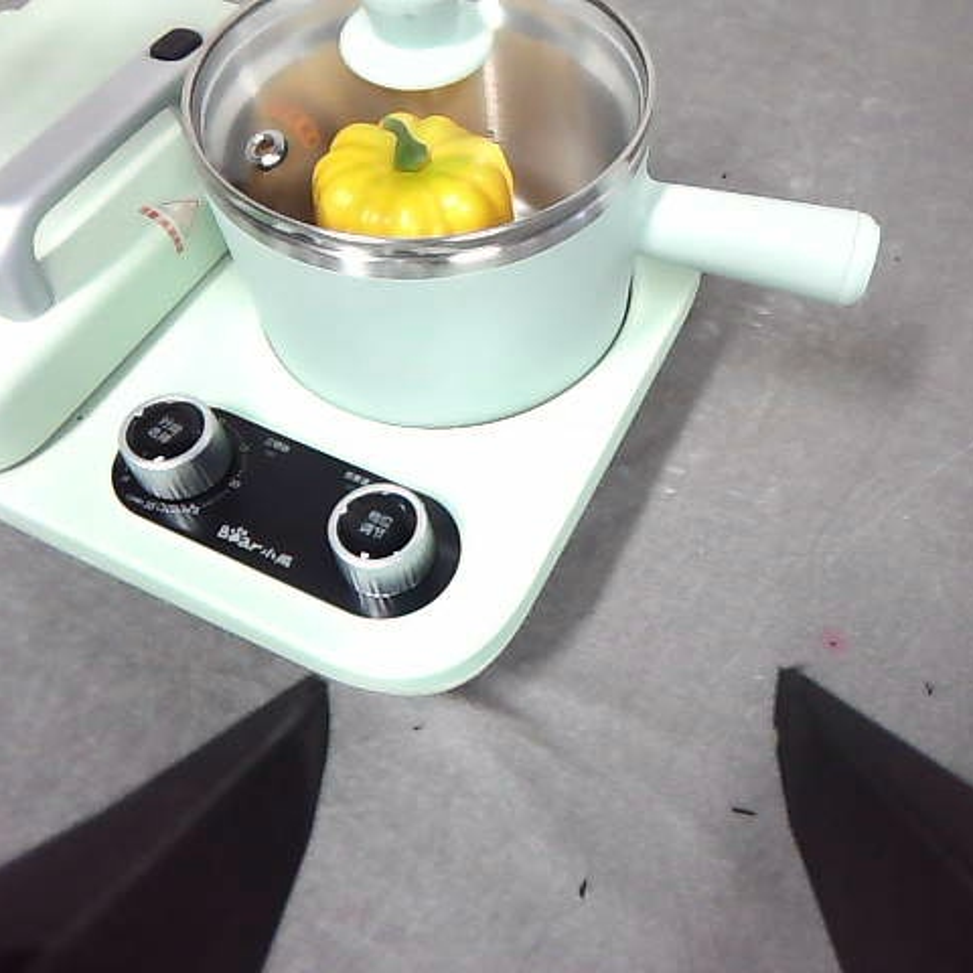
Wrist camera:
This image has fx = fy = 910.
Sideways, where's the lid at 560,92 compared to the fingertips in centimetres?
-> right 0.5 cm
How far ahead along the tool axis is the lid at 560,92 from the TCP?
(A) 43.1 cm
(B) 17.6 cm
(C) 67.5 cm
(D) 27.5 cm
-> (D)
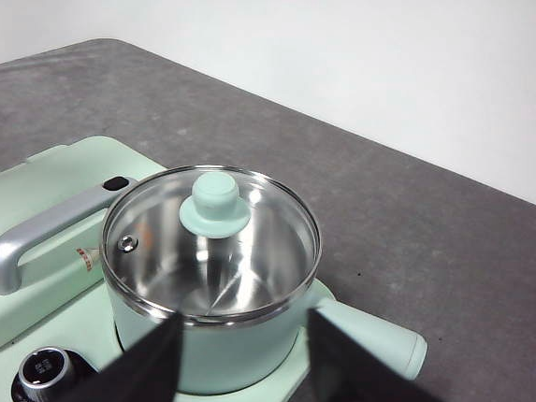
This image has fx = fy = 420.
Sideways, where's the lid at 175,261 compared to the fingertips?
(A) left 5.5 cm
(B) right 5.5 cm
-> (A)
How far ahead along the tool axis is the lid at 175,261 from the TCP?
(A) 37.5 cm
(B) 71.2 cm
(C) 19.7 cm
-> (C)
